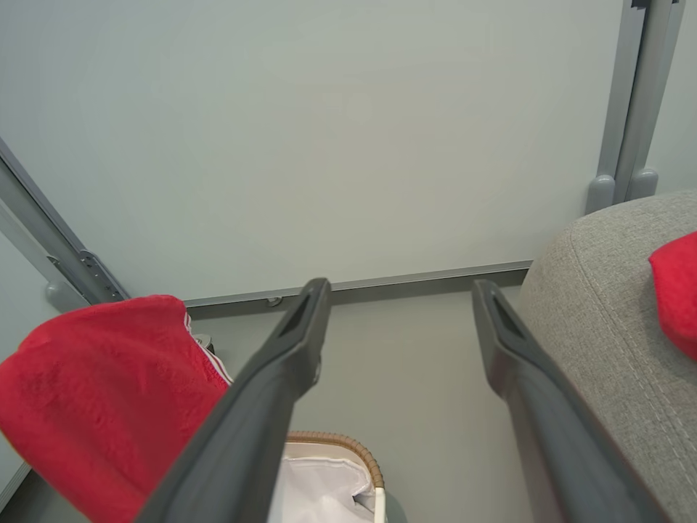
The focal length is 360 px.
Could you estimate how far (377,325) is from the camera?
703mm

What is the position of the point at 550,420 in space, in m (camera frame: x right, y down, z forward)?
(0.037, 0.029, 0.060)

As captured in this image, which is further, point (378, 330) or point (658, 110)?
point (378, 330)

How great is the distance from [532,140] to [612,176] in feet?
0.487

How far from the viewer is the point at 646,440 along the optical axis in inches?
6.68

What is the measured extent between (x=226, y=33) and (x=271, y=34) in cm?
6.0

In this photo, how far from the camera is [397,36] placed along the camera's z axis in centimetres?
44.9

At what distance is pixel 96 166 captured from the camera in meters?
0.625

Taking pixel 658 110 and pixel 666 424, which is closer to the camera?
pixel 666 424

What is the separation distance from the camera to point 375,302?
2.478 ft

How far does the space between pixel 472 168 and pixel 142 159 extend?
53.1cm

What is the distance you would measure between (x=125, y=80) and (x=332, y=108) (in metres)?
0.298

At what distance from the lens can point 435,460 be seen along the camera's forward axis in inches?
18.77

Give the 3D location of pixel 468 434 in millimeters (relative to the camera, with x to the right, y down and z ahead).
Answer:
(172, 248, 491)

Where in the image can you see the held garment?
(99,385)

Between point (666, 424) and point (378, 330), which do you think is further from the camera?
point (378, 330)

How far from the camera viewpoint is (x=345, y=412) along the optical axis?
22.59 inches

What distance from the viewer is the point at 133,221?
26.96 inches
